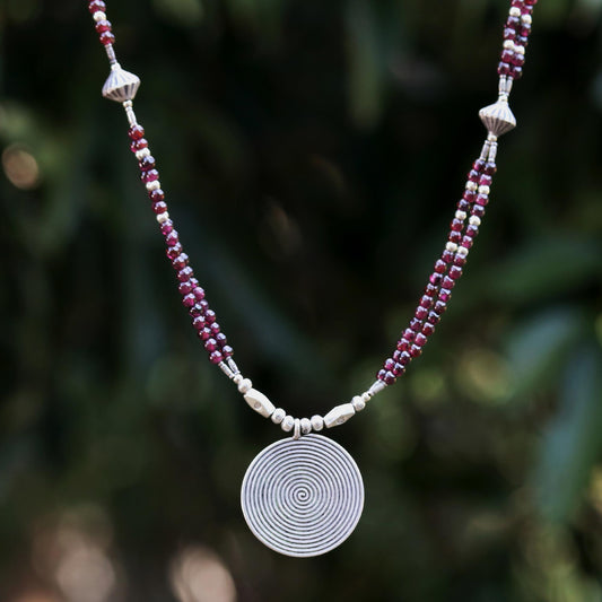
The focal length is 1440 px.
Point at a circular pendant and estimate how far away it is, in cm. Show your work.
Location: (303, 496)
Endpoints: (251, 530), (354, 462)
Span in pixels = sqrt((354 - 251)**2 + (530 - 462)**2) = 123 px
Physical span ~ 3.0 cm
Depth = focal length * physical span / span in pixels = 1440 * 3.0 / 123 = 35.1 cm
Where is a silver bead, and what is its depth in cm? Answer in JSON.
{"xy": [121, 85], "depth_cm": 35.4}
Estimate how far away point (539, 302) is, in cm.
46.7
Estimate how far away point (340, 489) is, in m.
0.353
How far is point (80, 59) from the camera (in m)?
0.505
